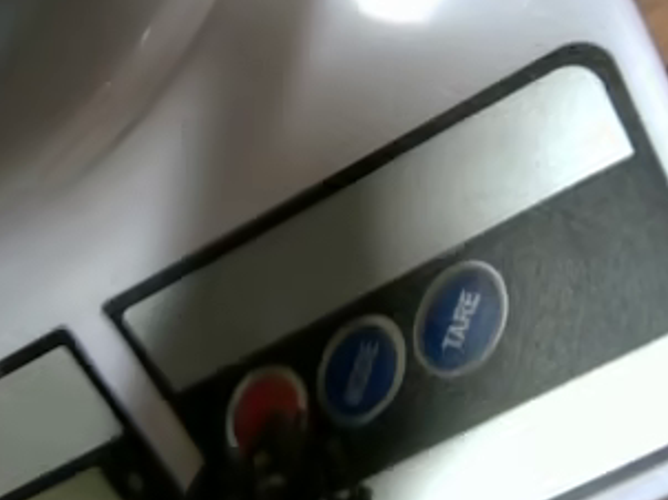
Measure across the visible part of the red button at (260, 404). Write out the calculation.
Real span ≈ 1.1 cm
Opposite edges: (228, 420), (302, 384)
Apparent span = √((302 - 228)² + (420 - 384)²) = 82 px
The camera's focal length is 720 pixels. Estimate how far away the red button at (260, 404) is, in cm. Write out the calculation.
Distance = focal length · real span / apparent span = 720 · 1.1 / 82 = 9.7 cm
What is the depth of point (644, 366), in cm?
9.0
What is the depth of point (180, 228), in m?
0.089
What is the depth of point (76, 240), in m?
0.090
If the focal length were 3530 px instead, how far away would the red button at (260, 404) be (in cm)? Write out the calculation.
Distance = focal length · real span / apparent span = 3530 · 1.1 / 82 = 47.4 cm
